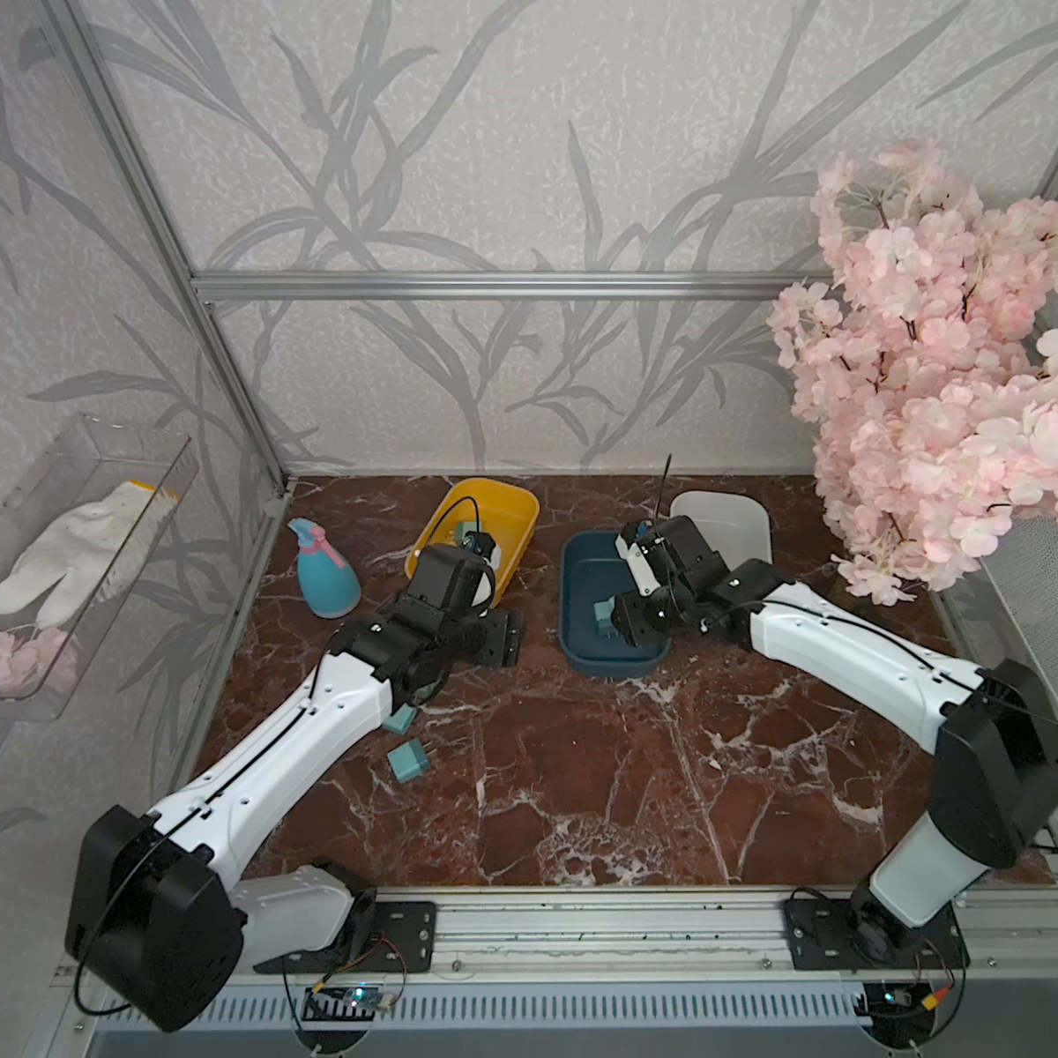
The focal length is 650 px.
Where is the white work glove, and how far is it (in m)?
(92, 551), 0.697 m
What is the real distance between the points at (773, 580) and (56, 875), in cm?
85.7
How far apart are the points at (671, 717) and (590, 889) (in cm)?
25.0
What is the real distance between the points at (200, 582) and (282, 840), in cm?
43.0
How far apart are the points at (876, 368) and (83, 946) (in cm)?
83.5
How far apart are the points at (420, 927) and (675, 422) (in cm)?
87.8
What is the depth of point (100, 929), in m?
0.411
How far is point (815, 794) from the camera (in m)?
0.861
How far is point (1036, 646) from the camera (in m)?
0.773
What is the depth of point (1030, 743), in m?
0.491
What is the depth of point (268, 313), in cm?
101.0
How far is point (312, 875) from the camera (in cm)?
64.1
